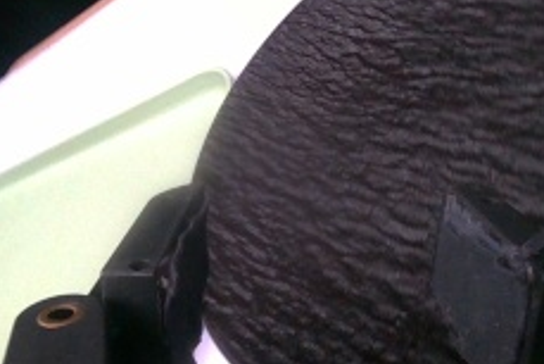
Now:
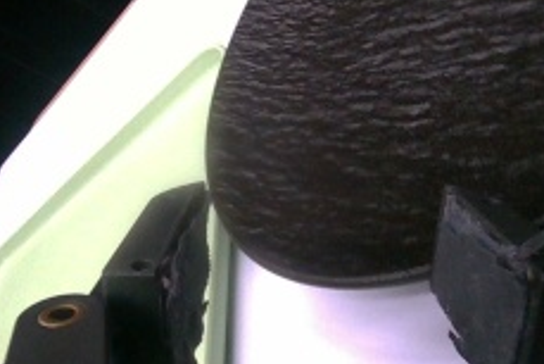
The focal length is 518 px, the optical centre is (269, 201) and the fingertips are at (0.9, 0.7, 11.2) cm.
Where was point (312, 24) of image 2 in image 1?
[325, 89]
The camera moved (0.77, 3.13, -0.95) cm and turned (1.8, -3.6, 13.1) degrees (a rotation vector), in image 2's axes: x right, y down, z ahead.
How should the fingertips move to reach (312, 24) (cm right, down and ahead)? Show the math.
Same point in image 1: (325, 89)
Lens distortion: small
With the camera's turn undone = (325, 89) rotated by (-1.8, 3.6, -13.1) degrees = (332, 92)
Disparity in y = 92 − 24 = 68 px
Pixels from centre = 92 − 201 = -109 px
Depth = (focal length × move down − pixels from centre × move ahead) / disparity = (518 × 3.13 − (-109) × (-0.95)) / 68 = (1621.34 − 103.55) / 68 = 1517.79 / 68 = 22.3 cm
Right of the camera = (x − centre x) × depth / focal length = (312 − 269) × 22.3 / 518 = 1.9 cm
Down from the camera = (y − centre y) × depth / focal length = (24 − 201) × 22.3 / 518 = -7.6 cm
From the fingertips = (right, down, depth) − fingertips = (1.9, -7.6, 22.3) − (0.9, 0.7, 11.2) = (1.0, -8.3, 11.1) cm
Between the fingers? no
